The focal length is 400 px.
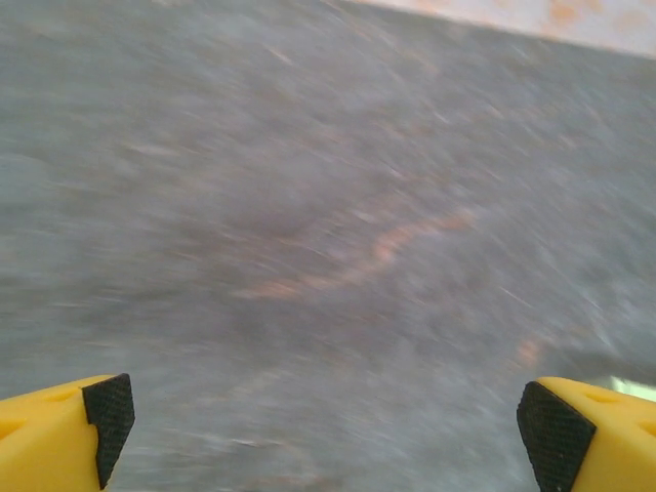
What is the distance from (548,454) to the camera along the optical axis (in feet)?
0.275

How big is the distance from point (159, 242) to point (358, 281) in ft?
0.409

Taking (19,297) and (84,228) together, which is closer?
(19,297)

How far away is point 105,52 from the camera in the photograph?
0.999ft

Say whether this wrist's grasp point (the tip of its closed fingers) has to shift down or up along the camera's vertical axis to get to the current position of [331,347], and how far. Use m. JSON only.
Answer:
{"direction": "down", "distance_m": 0.024}

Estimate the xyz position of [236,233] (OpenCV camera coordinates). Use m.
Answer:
(-0.055, -0.009, 0.256)

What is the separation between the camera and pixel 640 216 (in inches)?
13.09

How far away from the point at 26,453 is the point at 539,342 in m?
0.275

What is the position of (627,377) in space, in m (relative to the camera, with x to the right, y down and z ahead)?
(0.200, 0.086, 0.261)

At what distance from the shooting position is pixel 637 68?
1.437 ft

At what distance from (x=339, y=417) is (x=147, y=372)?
0.344 ft

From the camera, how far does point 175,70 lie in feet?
1.017

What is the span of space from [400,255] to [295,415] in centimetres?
12.1

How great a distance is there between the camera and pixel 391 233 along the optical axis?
0.278 m

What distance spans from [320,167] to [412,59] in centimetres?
16.2

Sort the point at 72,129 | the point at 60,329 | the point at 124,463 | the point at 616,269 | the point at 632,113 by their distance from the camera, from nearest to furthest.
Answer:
1. the point at 124,463
2. the point at 60,329
3. the point at 72,129
4. the point at 616,269
5. the point at 632,113

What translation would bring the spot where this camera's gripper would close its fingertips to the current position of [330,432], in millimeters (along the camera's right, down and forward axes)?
(3, 64, 120)

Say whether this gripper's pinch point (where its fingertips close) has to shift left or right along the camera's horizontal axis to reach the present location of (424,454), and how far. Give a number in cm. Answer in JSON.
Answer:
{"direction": "right", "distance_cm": 5.4}

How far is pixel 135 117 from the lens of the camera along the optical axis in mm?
282

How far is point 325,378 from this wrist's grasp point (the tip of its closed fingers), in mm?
138

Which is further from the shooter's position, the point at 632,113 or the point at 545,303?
the point at 632,113

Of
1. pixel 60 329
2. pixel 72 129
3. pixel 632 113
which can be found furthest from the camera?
pixel 632 113

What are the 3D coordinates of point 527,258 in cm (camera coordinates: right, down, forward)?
(14.8, 0.9, 29.1)

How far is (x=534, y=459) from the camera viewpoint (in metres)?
0.089

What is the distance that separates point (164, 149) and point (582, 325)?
0.310 metres

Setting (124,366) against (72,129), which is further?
(72,129)

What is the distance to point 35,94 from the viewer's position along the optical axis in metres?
0.276
